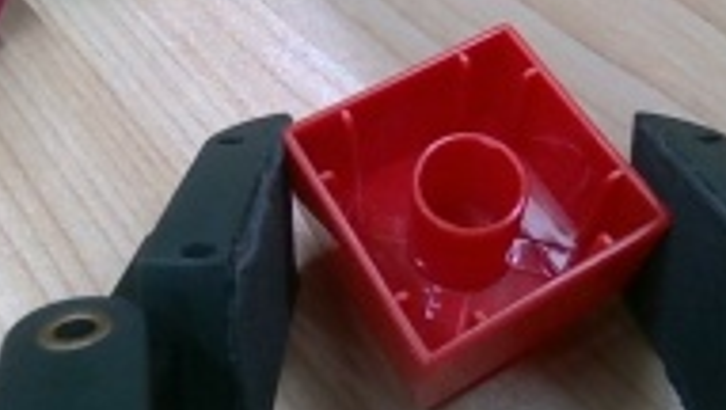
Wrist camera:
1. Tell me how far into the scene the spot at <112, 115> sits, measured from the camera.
12.3 cm
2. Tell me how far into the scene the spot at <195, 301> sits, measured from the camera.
6.7 cm
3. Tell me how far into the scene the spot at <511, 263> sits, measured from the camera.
9.2 cm
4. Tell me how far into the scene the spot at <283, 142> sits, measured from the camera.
8.7 cm
